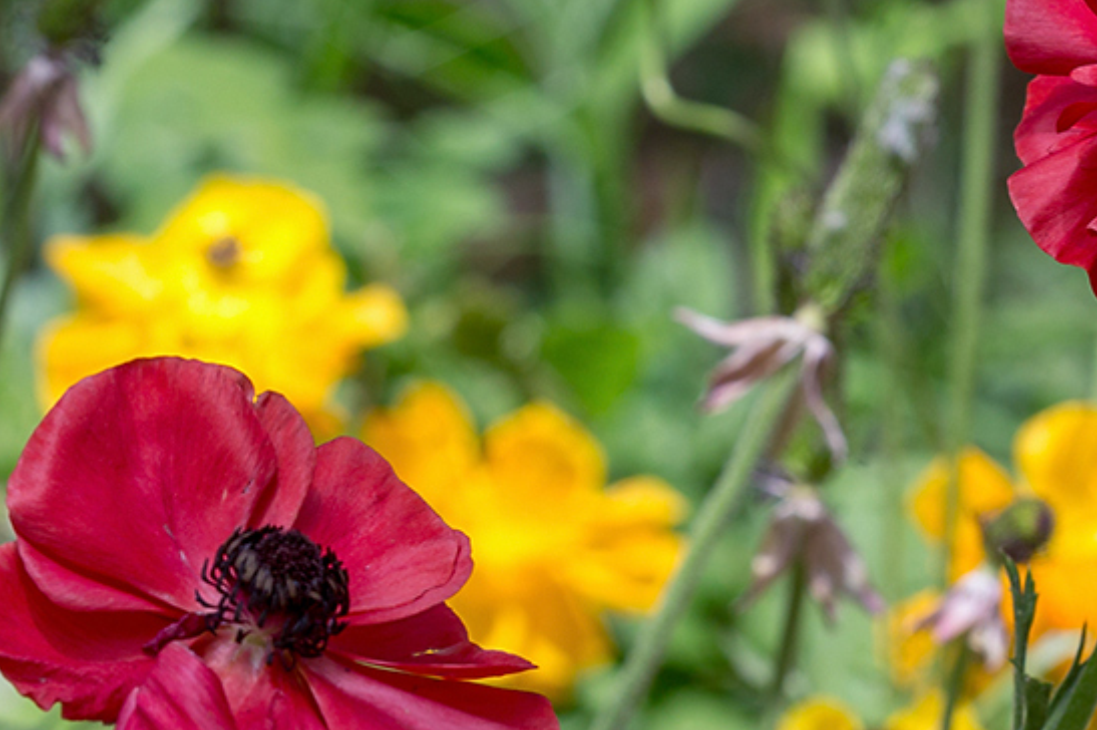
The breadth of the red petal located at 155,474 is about 3.0 cm.
